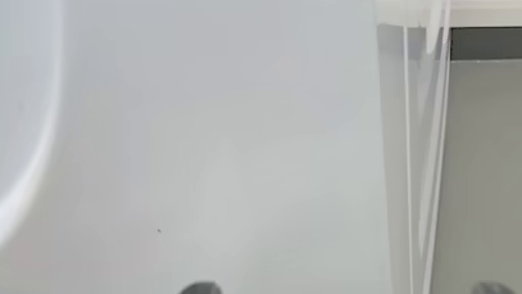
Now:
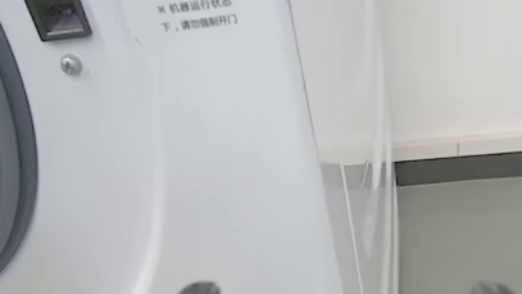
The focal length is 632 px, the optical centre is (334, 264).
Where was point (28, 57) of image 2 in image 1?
out of view
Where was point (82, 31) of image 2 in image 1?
out of view
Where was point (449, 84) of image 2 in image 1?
out of view
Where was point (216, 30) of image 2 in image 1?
out of view
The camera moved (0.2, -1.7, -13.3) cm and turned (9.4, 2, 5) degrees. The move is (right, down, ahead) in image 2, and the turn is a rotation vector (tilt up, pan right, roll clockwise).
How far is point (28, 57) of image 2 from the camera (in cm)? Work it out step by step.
In image 1: out of view, so can't triangulate
Estimated depth: about 27.4 cm
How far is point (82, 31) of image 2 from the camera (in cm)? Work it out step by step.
In image 1: out of view, so can't triangulate
Estimated depth: about 26.1 cm
